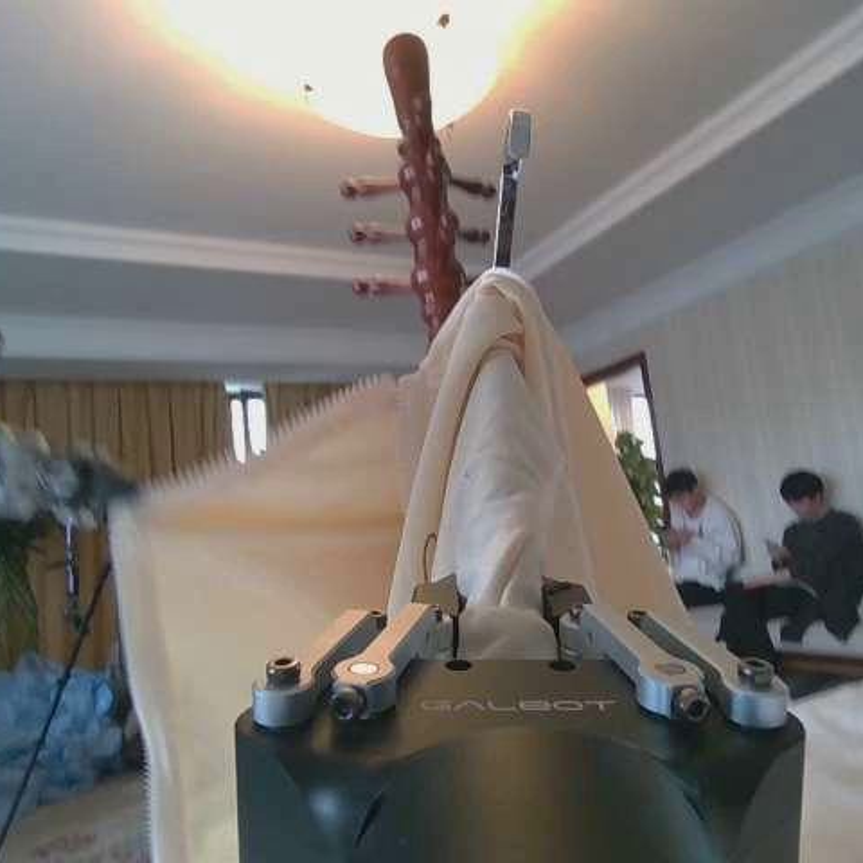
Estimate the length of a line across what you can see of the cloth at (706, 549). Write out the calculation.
True span ≈ 49.0 cm
Edge pixels: (704, 506), (708, 587)
Span in the image = √((708 − 704)² + (587 − 506)²) = 81 px
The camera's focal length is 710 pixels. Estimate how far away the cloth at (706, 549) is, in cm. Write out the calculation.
Distance from the camera = focal length × true span ÷ span in the image = 710 × 49.0 ÷ 81 = 429.5 cm
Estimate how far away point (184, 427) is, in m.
4.92
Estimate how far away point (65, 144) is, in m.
2.73
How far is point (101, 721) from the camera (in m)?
3.39
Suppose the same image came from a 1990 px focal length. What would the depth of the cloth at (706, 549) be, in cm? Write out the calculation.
Distance from the camera = focal length × true span ÷ span in the image = 1990 × 49.0 ÷ 81 = 1203.8 cm
